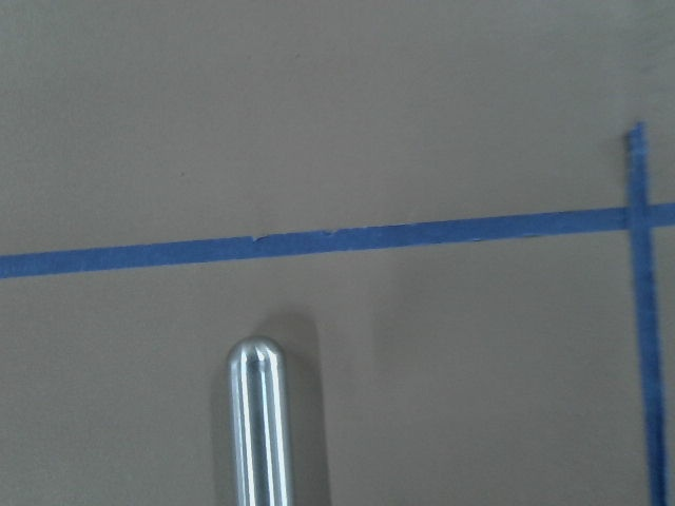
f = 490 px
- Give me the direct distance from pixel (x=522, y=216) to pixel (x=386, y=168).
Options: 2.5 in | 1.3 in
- 2.5 in
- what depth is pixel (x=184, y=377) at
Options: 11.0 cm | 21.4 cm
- 21.4 cm
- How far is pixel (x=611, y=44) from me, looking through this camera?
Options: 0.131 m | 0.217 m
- 0.217 m
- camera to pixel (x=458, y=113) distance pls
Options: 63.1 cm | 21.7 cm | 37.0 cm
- 21.7 cm
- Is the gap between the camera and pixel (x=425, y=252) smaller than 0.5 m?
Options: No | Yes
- Yes
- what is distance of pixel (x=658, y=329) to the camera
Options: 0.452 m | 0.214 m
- 0.214 m
